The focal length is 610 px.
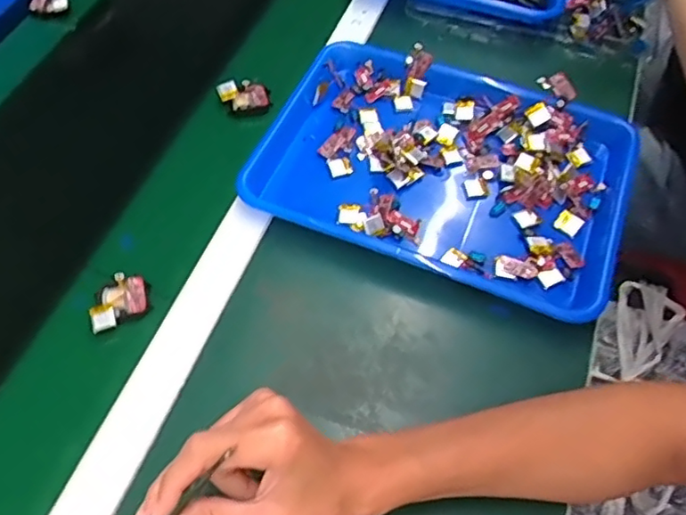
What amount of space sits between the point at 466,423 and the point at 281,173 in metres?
0.29

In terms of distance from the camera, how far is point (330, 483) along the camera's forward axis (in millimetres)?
362

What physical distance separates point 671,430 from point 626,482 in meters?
0.04

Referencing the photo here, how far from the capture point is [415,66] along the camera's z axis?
64.8 centimetres

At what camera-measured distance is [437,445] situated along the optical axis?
1.342 ft

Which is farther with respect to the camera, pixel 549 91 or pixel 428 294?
pixel 549 91

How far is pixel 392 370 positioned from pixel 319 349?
0.202 ft

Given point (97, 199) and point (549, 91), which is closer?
point (549, 91)

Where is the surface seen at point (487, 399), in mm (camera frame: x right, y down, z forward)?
(113, 112, 490)

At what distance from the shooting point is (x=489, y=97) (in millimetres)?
641

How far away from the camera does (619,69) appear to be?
729mm

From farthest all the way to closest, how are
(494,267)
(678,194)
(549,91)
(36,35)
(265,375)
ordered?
(678,194) > (36,35) > (549,91) > (494,267) > (265,375)

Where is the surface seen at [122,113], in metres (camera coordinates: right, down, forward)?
(-0.458, -0.298, 1.246)

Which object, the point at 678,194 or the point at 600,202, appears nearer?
the point at 600,202

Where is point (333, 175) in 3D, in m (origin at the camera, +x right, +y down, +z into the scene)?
(-0.010, -0.080, 0.595)

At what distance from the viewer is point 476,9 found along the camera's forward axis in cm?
71.7

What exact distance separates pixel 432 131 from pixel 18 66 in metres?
0.48

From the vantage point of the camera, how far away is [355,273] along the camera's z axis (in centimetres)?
52.9

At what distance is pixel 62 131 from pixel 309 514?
3.584 feet

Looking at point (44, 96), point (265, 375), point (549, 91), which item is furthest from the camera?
point (44, 96)

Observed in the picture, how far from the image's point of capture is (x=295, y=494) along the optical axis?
35.3cm

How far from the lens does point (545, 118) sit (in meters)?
0.63

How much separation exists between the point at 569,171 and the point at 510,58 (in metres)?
0.21
